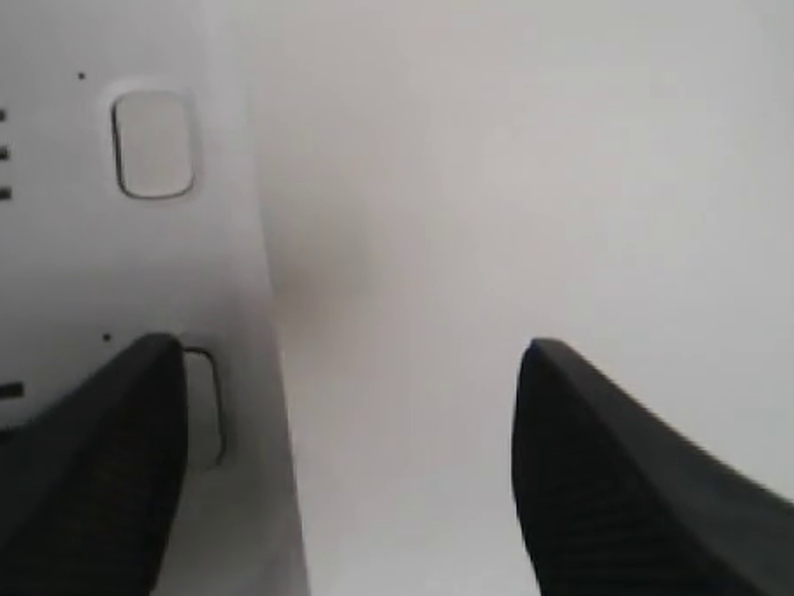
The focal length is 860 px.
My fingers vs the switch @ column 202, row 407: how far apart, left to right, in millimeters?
left: 21 millimeters
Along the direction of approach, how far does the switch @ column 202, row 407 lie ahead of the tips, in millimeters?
7 millimeters
